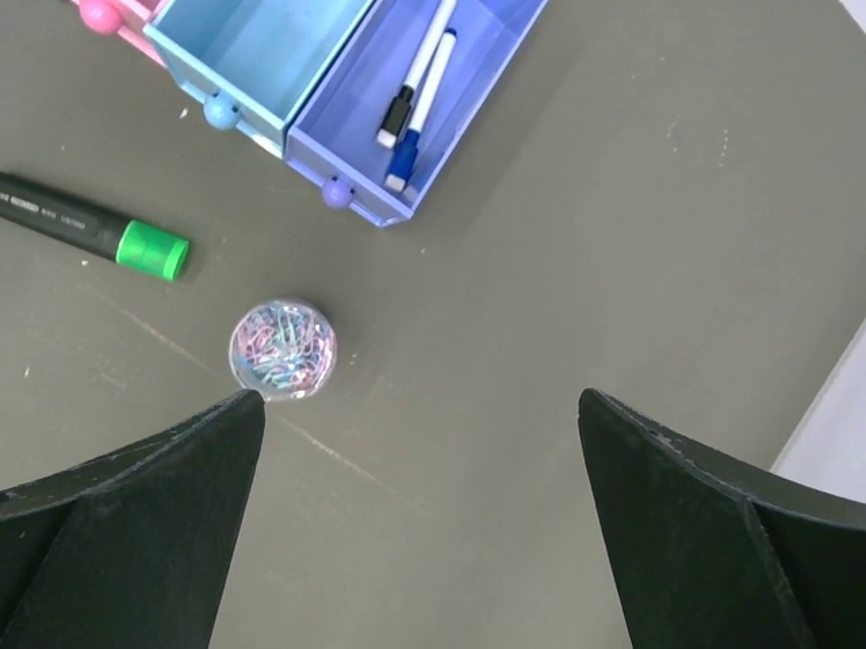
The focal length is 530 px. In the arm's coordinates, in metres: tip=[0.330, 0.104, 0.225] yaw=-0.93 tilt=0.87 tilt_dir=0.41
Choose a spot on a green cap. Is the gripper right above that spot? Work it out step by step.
Green cap: pixel (152, 250)
Where the gripper would land: (341, 349)
Error right in the picture ≈ -0.110 m
Error up in the picture ≈ 0.060 m
Picture right, in the arm's axes = (cos(yaw), sin(yaw)) = (cos(-0.93), sin(-0.93)) = (0.598, -0.802)
Picture up, in the arm's axes = (-sin(yaw), cos(yaw)) = (0.802, 0.598)
Move = error right * picture right + error up * picture up = -0.110 * (0.598, -0.802) + 0.060 * (0.802, 0.598) = (-0.018, 0.124) m
New position = tip + move = (0.330, 0.104) + (-0.018, 0.124) = (0.312, 0.228) m
Length of the move = sqrt((-0.018)^2 + 0.124^2) = 0.125 m
Lined up (within 0.02 m)? 0.125 >= 0.02, so no
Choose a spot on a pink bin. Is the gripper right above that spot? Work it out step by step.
Pink bin: pixel (125, 19)
Where the gripper would land: (341, 349)
Error right in the picture ≈ -0.116 m
Error up in the picture ≈ 0.177 m
Picture right, in the arm's axes = (cos(yaw), sin(yaw)) = (cos(-0.93), sin(-0.93)) = (0.598, -0.802)
Picture up, in the arm's axes = (-sin(yaw), cos(yaw)) = (0.802, 0.598)
Move = error right * picture right + error up * picture up = -0.116 * (0.598, -0.802) + 0.177 * (0.802, 0.598) = (0.073, 0.199) m
New position = tip + move = (0.330, 0.104) + (0.073, 0.199) = (0.403, 0.303) m
Length of the move = sqrt(0.073^2 + 0.199^2) = 0.212 m
Lined up (within 0.02 m)? 0.212 >= 0.02, so no
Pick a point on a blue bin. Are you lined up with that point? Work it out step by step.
Blue bin: pixel (251, 57)
Where the gripper would land: (341, 349)
Error right in the picture ≈ -0.056 m
Error up in the picture ≈ 0.179 m
Picture right, in the arm's axes = (cos(yaw), sin(yaw)) = (cos(-0.93), sin(-0.93)) = (0.598, -0.802)
Picture up, in the arm's axes = (-sin(yaw), cos(yaw)) = (0.802, 0.598)
Move = error right * picture right + error up * picture up = -0.056 * (0.598, -0.802) + 0.179 * (0.802, 0.598) = (0.110, 0.152) m
New position = tip + move = (0.330, 0.104) + (0.110, 0.152) = (0.440, 0.256) m
Length of the move = sqrt(0.110^2 + 0.152^2) = 0.188 m
Lined up (within 0.02 m)? 0.188 >= 0.02, so no
